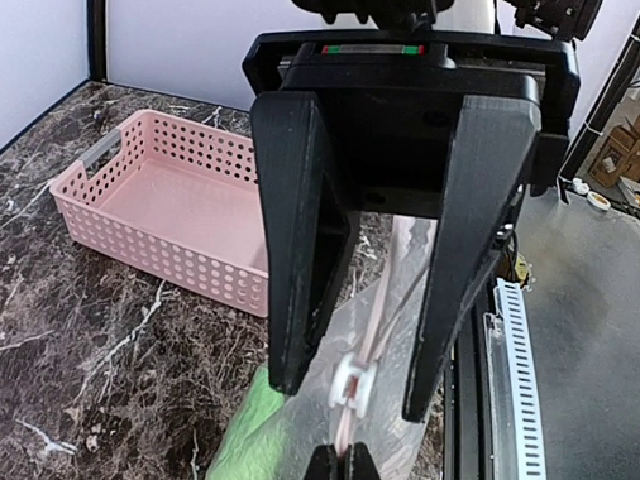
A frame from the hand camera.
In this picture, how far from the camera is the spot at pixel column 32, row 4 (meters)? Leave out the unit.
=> 0.543
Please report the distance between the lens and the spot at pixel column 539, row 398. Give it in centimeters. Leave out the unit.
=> 45.1
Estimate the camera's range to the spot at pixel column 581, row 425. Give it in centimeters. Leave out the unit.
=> 43.1
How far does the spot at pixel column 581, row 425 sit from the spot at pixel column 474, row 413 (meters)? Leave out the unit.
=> 0.154
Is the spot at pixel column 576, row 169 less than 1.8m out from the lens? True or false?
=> True.
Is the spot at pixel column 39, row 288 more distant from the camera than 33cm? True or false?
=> True.
